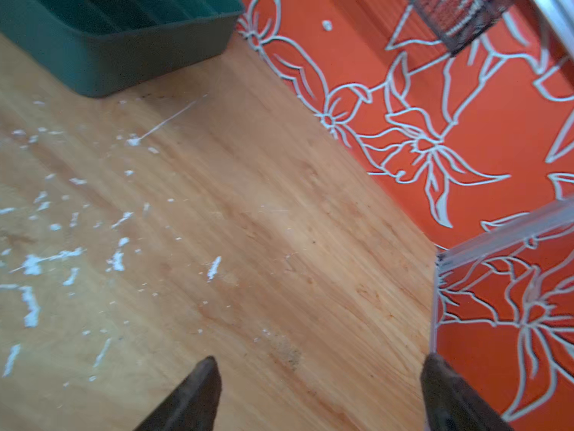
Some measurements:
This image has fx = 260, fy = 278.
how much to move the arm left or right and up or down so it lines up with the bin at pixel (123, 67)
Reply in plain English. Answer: Aligning the claw with the bin at pixel (123, 67) in the end effector's frame takes 229 mm left and 104 mm up.
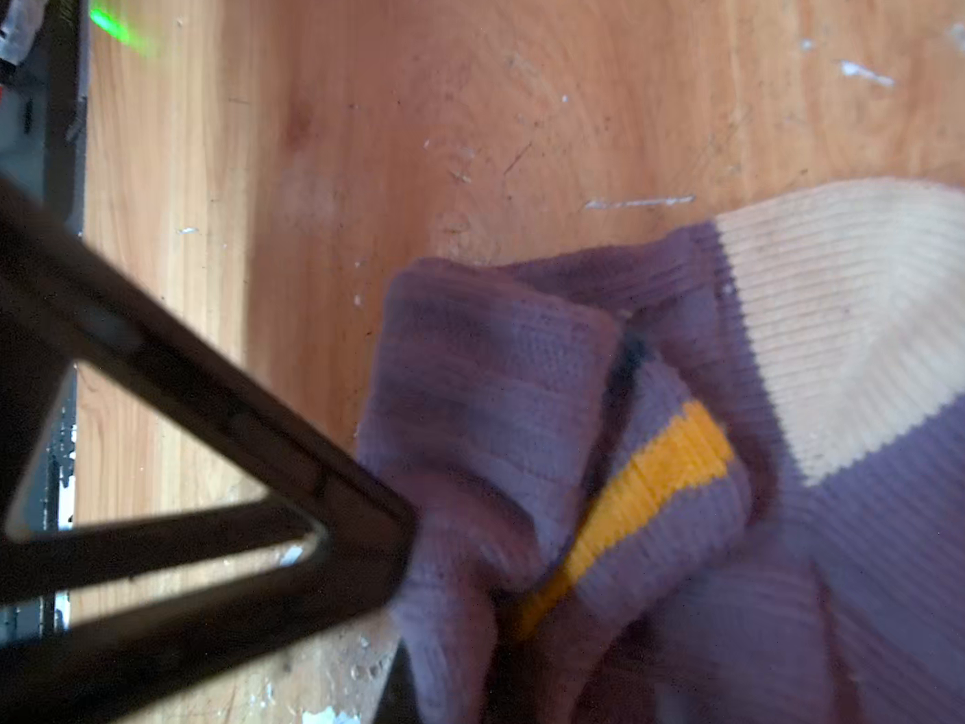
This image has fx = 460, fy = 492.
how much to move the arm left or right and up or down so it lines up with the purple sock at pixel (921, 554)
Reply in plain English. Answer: Aligning the claw with the purple sock at pixel (921, 554) in the end effector's frame takes 73 mm right and 32 mm up.
